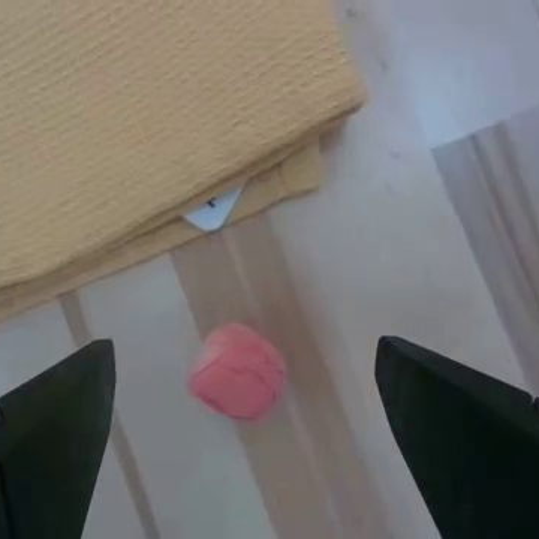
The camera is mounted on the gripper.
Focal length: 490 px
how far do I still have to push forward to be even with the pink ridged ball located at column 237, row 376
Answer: 2.6 centimeters
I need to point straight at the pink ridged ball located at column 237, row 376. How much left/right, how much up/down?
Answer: left: 0.0 centimeters, then down: 2.2 centimeters
